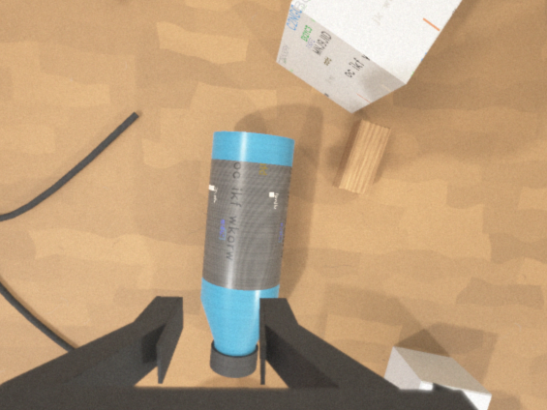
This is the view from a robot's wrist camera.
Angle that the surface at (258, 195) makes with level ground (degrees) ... 11°
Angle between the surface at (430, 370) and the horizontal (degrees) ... 90°
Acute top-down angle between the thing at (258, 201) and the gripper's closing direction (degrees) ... 86°
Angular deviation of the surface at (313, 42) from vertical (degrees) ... 0°
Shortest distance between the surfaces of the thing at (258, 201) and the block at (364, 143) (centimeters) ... 3.0 cm
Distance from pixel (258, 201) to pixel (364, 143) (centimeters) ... 7.6 cm
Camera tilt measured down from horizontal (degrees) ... 83°
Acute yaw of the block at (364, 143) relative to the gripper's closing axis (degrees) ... 74°
